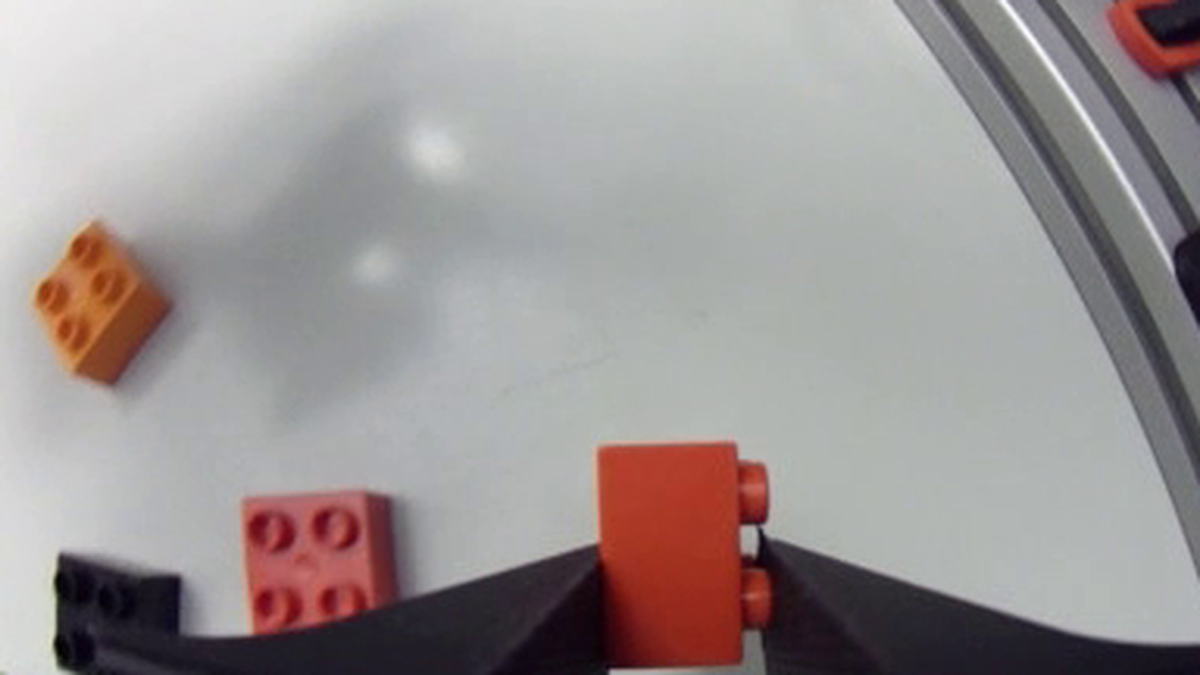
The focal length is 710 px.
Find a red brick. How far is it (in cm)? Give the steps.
Location: (673, 554)
Endpoints: (680, 441), (687, 666)
Span in the image = √((687 − 680)² + (666 − 441)²) = 225 px
Real span ≈ 3.6 cm
Depth = focal length × real span ÷ span in the image = 710 × 3.6 ÷ 225 = 11.4 cm
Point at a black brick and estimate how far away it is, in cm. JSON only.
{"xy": [114, 604], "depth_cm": 12.0}
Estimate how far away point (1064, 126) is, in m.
0.171
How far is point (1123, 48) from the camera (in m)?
0.175
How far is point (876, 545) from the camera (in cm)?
16.8
